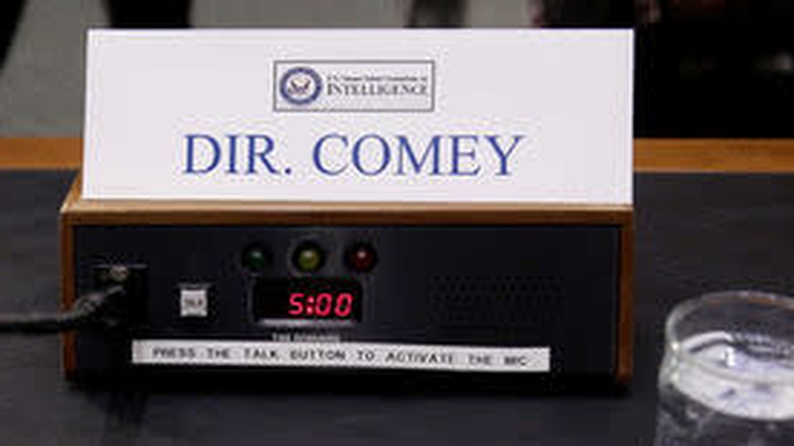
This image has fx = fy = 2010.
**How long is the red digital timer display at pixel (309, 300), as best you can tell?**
Best guess, 5.4 cm.

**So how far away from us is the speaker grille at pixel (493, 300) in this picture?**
Around 101.0 cm.

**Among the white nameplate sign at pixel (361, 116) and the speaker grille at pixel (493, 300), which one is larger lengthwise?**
The white nameplate sign is physically larger.

